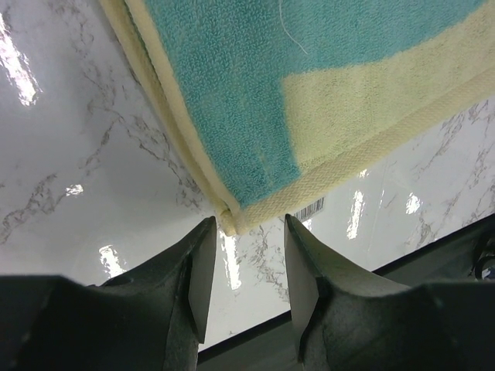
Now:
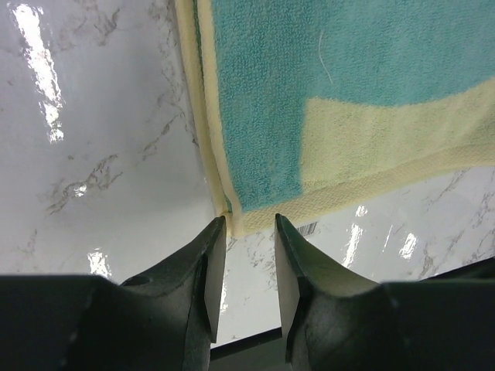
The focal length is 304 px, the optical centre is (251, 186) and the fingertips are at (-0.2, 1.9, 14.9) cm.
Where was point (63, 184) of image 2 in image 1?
[1, 214]
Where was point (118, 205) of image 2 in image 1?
[72, 227]
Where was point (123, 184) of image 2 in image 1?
[71, 204]
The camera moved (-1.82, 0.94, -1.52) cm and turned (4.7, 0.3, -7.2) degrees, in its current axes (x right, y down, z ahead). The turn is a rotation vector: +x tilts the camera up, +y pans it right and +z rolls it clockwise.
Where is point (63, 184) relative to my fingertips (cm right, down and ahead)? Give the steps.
Match in image 1: (1, 214)
Lens distortion: small
Corrected for the turn = (1, 214) rotated by (-4.7, -0.3, 7.2) degrees = (-7, 207)
Shift in x = -7 - 63 = -70 px
Pixels from centre = -7 - 251 = -258 px
Depth = (focal length · move right - pixels from centre · move ahead) / shift = (304 · (-1.82) - (-258) · (-1.52)) / (-70) = (-553.28 - 392.16) / (-70) = -945.44 / (-70) = 13.5 cm
Right of the camera ≈ -8.5 cm
Down from the camera ≈ -0.1 cm
Offset = (right, down, depth) - fingertips = (-8.5, -0.1, 13.5) - (-0.2, 1.9, 14.9) = (-8.3, -2.0, -1.4) cm
Would the fingertips close on that exact spot? no
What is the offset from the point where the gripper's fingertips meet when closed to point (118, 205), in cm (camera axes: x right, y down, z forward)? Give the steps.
Match in image 1: (72, 227)
Lens distortion: small
Corrected for the turn = (72, 227) rotated by (-4.7, -0.3, 7.2) degrees = (62, 229)
Shift in x = 62 - 118 = -56 px
Pixels from centre = 62 - 251 = -189 px
Depth = (focal length · move right - pixels from centre · move ahead) / shift = (304 · (-1.82) - (-189) · (-1.52)) / (-56) = (-553.28 - 287.28) / (-56) = -840.56 / (-56) = 15.0 cm
Right of the camera = (x - centre x) · depth / focal length = (118 - 251) · 15.0 / 304 = -6.6 cm
Down from the camera = (y - centre y) · depth / focal length = (205 - 186) · 15.0 / 304 = 0.9 cm
Offset = (right, down, depth) - fingertips = (-6.6, 0.9, 15.0) - (-0.2, 1.9, 14.9) = (-6.4, -1.0, 0.1) cm
Would the fingertips close on that exact spot? no
